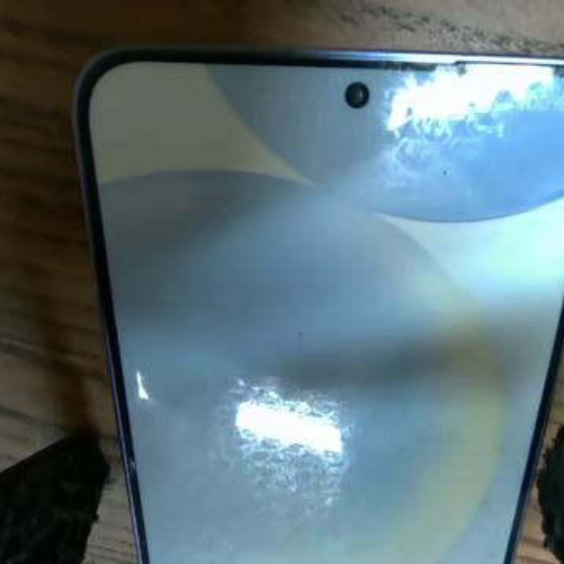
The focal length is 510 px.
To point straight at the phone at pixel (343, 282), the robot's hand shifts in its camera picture up.
